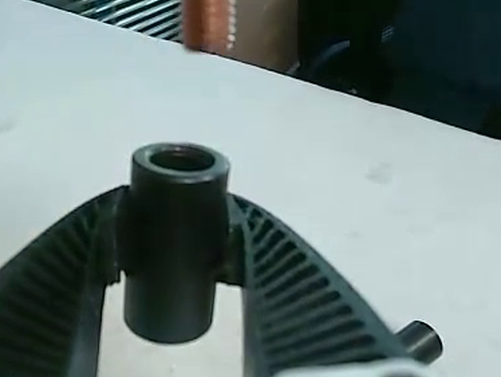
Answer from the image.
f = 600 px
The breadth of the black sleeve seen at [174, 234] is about 2.5cm.
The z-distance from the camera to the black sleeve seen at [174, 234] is 12.6cm.
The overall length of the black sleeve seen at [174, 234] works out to 4.4cm.
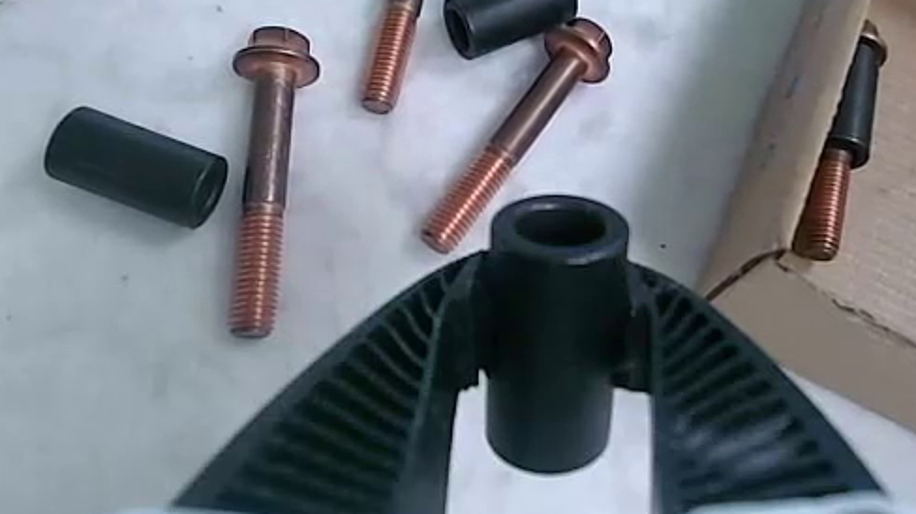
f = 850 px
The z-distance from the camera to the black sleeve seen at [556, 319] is 11.7cm.
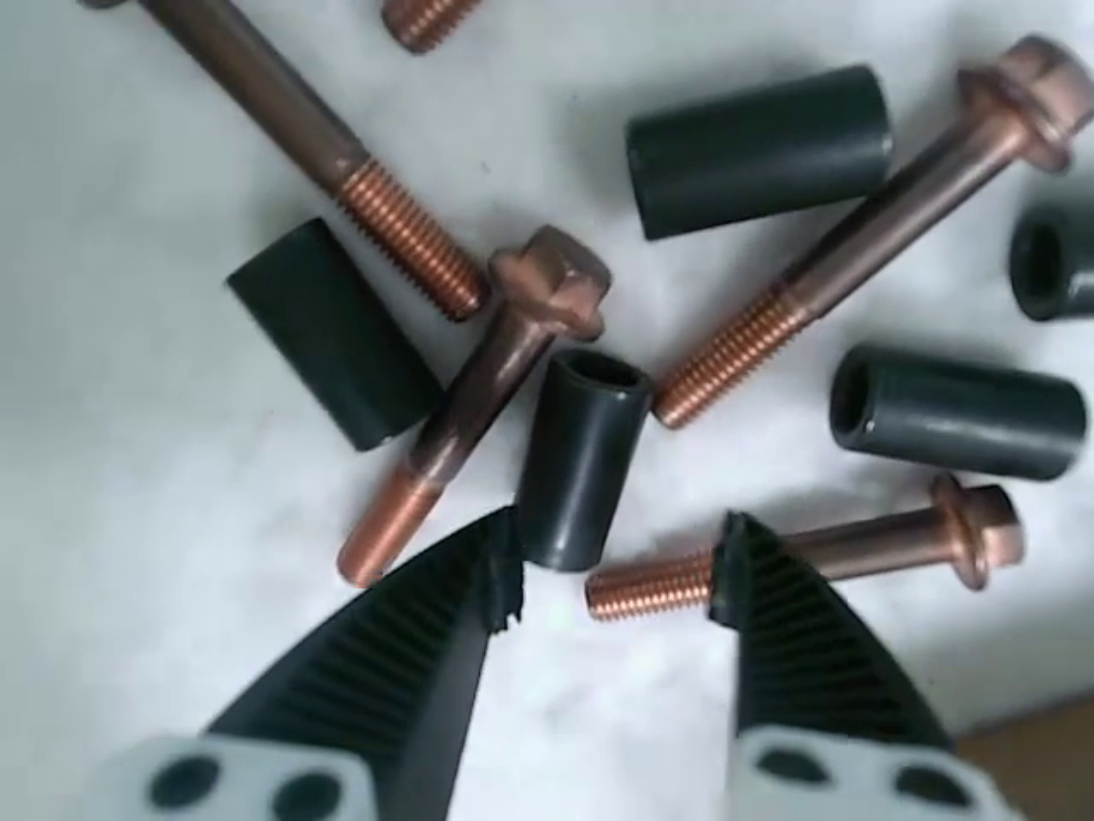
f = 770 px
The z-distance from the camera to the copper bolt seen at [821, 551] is 13.6cm.
